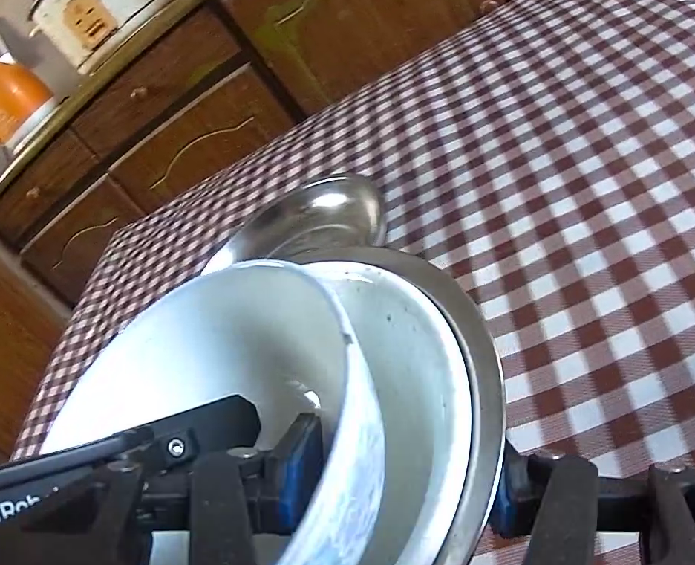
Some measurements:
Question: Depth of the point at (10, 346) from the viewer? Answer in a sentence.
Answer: From the viewpoint of this photo, the point at (10, 346) is 1161 millimetres away.

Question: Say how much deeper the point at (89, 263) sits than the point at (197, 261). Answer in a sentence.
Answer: Compared with the point at (197, 261), the point at (89, 263) is farther from the lens by 519 millimetres.

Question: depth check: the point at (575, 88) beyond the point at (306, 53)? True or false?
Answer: False

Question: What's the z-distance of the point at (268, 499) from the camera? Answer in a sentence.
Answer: The distance between the lens and the point at (268, 499) is 91 millimetres.

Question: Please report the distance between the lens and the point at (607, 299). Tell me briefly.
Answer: The point at (607, 299) sits 266 millimetres from the camera.

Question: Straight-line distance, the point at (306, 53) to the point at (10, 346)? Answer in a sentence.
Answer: The actual distance between the point at (306, 53) and the point at (10, 346) is close to 974 millimetres.

